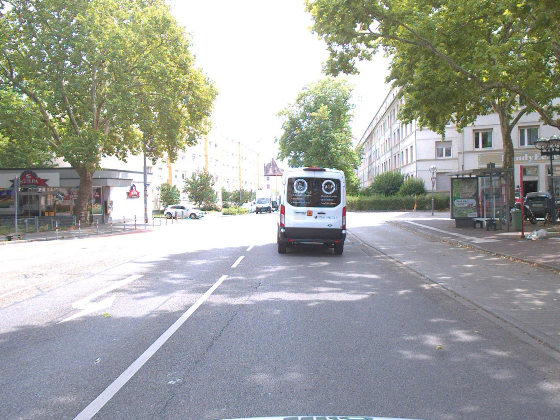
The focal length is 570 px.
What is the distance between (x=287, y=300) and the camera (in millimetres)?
9113

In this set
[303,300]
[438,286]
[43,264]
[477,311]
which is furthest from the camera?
[43,264]

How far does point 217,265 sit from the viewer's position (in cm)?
1391

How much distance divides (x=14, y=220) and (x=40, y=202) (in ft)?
28.7

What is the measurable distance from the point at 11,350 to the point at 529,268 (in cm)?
1062

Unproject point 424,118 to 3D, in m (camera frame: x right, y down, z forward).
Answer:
(7.54, -4.56, 29.28)

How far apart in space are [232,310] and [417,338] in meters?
2.84

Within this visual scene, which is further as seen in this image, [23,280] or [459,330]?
[23,280]

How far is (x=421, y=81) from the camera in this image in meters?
27.4

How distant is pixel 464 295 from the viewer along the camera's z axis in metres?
9.47

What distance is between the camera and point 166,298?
9295 mm

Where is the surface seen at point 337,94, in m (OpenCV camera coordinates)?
(7.52, -14.26, 72.86)

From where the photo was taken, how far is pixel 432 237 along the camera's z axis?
22566 millimetres

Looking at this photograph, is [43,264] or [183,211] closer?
[43,264]

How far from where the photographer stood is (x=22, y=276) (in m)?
13.1

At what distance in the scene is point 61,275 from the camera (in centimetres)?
1262

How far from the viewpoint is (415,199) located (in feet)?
163

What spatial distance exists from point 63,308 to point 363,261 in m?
8.57

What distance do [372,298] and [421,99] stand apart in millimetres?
20850

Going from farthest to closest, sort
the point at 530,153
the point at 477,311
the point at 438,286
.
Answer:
the point at 530,153 → the point at 438,286 → the point at 477,311

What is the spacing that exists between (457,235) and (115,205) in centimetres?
3486

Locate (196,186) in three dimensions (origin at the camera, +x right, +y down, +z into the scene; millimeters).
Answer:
(-11723, -3208, 79724)

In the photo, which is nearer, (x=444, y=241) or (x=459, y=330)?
(x=459, y=330)
